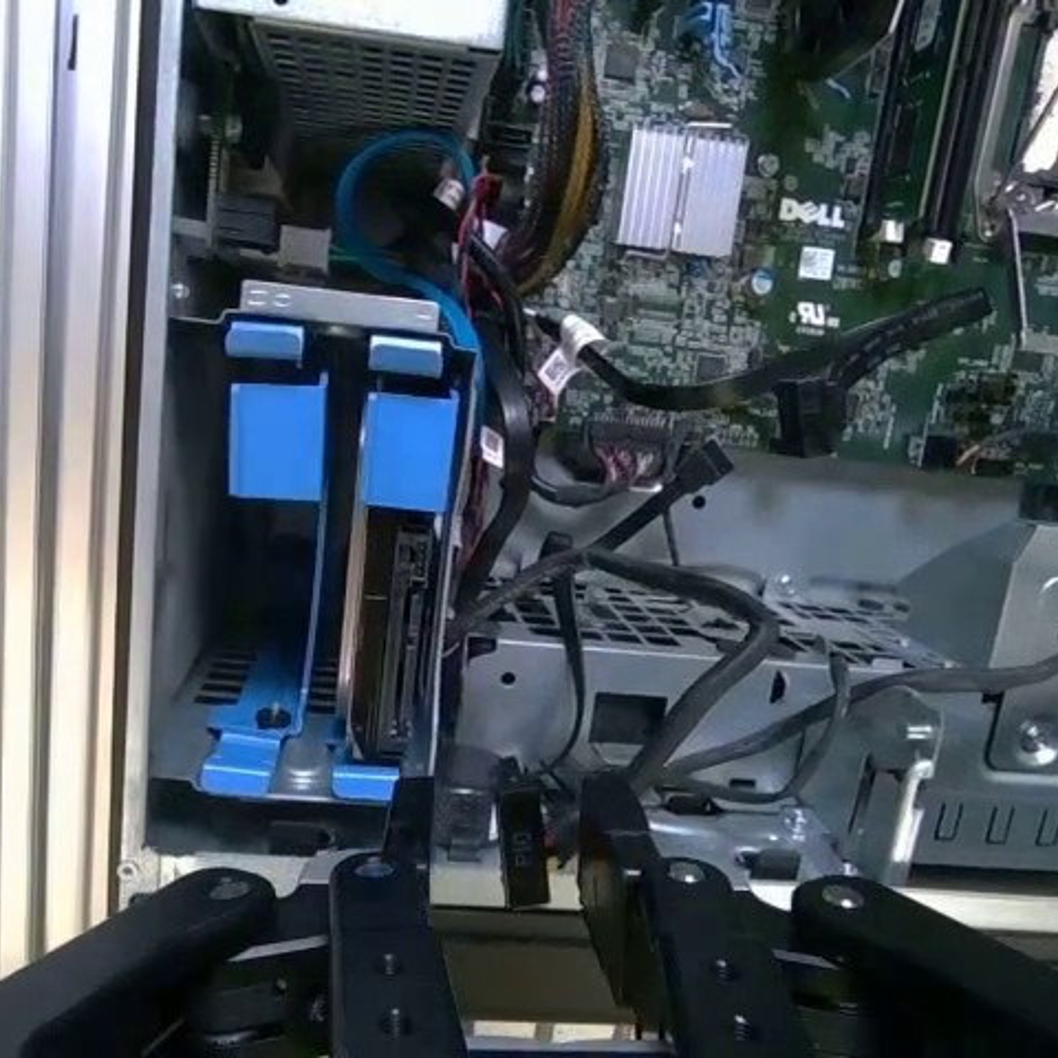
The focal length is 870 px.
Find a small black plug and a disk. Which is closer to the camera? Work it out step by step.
Small black plug: at (525, 851), depth ≈ 16.5 cm
Disk: at (397, 596), depth ≈ 21.3 cm
Comparison: 16.5 < 21.3
Answer: small black plug
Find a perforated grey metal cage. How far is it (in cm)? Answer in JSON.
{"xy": [691, 631], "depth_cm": 30.5}
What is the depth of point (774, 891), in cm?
24.0
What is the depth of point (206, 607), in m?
0.283
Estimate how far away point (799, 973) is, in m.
0.100
